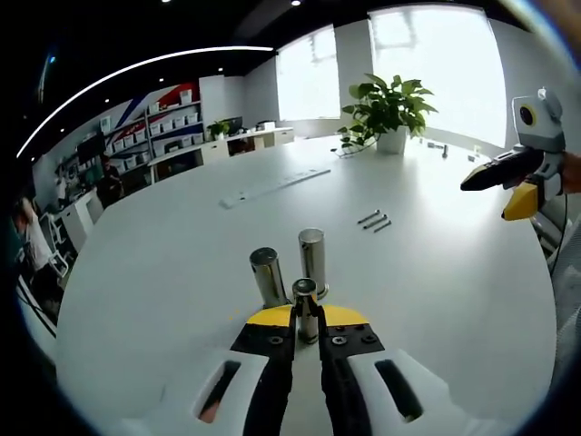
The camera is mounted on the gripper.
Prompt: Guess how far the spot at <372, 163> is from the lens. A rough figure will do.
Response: 0.6 meters.

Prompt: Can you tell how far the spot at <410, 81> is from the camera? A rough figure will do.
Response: 0.5 meters.

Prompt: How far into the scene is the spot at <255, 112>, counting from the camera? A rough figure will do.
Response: 4.5 meters.

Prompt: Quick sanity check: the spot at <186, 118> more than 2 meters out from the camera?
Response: Yep.

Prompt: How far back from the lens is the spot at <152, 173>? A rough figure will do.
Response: 2.1 meters.

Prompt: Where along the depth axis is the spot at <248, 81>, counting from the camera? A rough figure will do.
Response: 4.2 meters.

